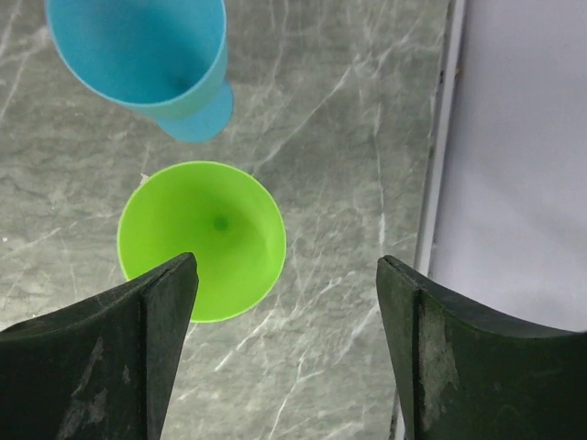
The estimated depth of point (552, 35) from the camera is 28.5 centimeters.
The estimated depth of point (521, 113) from the camera is 31.0 centimeters.
The estimated depth of point (428, 140) from the camera is 37.0 centimeters.
The estimated depth of point (271, 73) from the camera is 34.1 centimeters.
